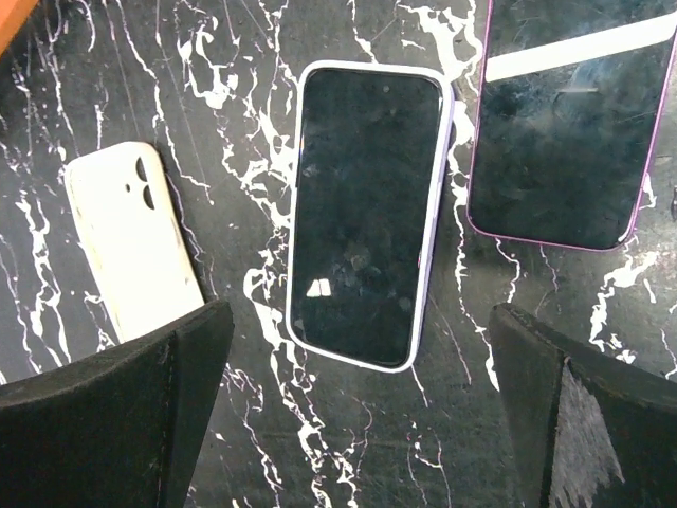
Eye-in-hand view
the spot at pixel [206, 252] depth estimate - 28.9 centimeters
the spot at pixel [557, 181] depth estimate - 18.7 centimeters
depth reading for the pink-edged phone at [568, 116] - 17.9 centimeters
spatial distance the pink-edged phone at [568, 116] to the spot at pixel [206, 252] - 21.3 centimeters
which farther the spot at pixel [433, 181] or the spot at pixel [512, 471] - The spot at pixel [512, 471]
